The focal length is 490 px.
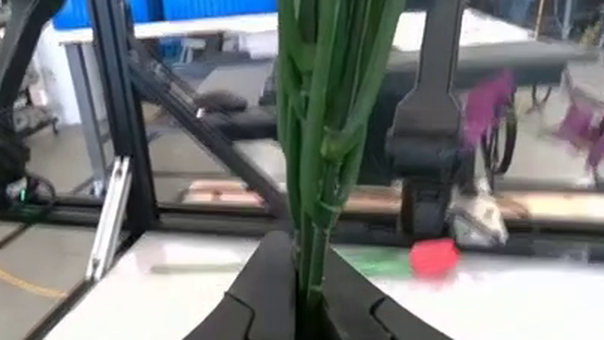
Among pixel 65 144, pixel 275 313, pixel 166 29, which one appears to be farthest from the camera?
pixel 65 144

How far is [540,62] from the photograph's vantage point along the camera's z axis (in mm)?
929

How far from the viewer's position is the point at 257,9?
209.3 centimetres

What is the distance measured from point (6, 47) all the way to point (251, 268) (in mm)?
785

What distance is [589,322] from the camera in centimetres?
45.9

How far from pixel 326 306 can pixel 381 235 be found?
0.517 meters

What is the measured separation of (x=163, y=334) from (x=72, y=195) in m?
0.362

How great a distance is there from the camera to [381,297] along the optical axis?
0.246 ft

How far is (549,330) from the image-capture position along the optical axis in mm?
450

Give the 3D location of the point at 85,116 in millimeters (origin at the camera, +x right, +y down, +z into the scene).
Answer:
(-1247, -311, 2657)

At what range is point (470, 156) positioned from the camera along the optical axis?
546 millimetres

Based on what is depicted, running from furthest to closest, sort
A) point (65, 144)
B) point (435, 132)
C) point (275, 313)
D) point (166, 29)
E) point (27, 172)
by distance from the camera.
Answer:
point (65, 144) > point (166, 29) > point (27, 172) > point (435, 132) > point (275, 313)

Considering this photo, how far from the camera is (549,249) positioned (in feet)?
1.844

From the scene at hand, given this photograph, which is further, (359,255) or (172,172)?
(172,172)

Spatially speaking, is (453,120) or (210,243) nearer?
(453,120)

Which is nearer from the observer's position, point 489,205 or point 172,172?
point 489,205

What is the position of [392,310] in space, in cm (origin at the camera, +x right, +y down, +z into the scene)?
(1.3, 2.0, 7.1)

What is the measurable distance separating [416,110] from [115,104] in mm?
346

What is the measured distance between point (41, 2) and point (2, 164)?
0.862ft

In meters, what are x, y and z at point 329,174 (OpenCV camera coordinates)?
(0.004, 0.001, 0.078)

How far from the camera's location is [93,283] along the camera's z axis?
0.529 meters

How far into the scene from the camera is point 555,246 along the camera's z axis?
1.842 feet

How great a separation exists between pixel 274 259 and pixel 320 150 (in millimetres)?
24
